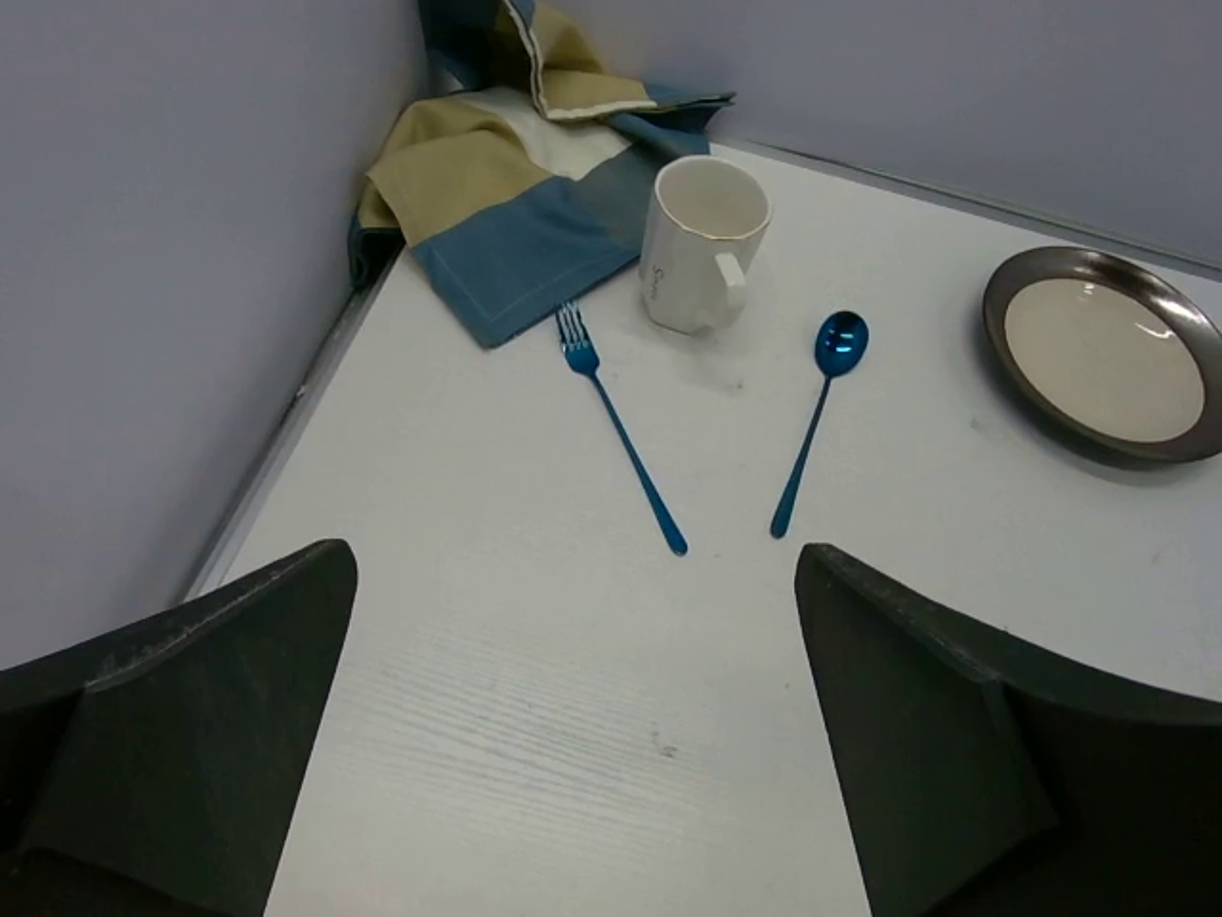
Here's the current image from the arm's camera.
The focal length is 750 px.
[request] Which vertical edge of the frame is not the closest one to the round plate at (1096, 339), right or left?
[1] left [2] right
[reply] 1
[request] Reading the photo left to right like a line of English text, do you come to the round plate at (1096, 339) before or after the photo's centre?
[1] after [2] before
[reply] 1
